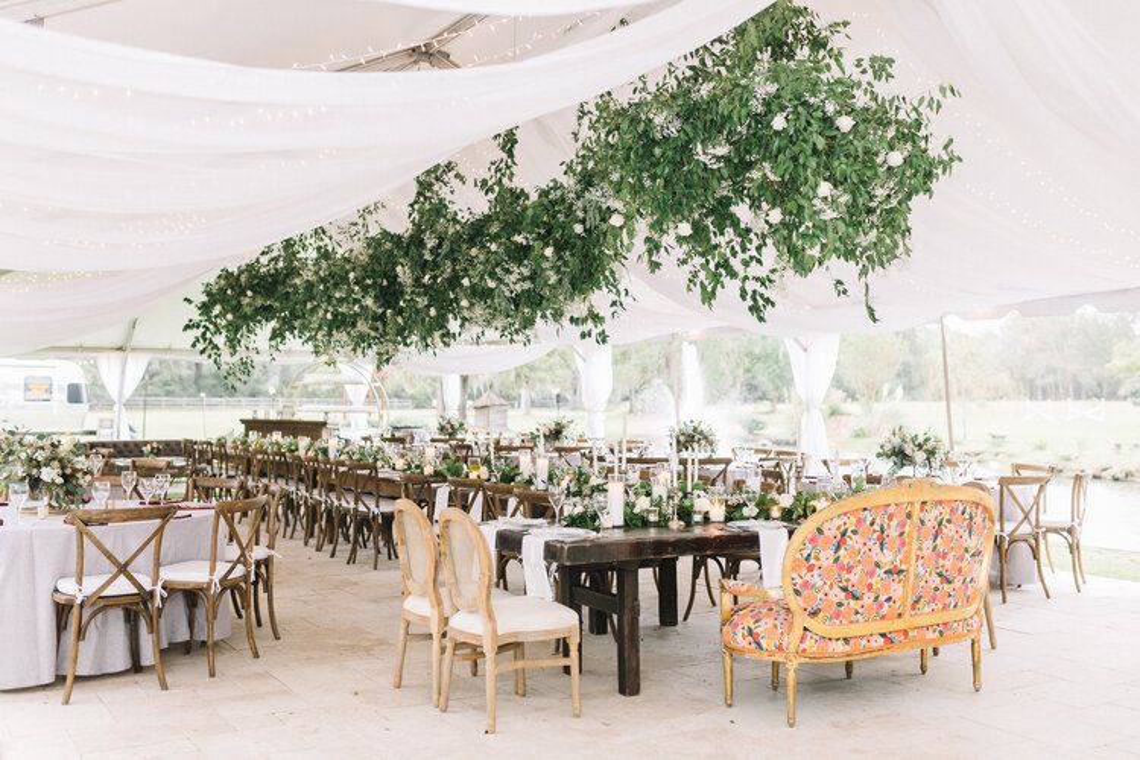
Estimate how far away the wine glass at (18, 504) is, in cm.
607.8
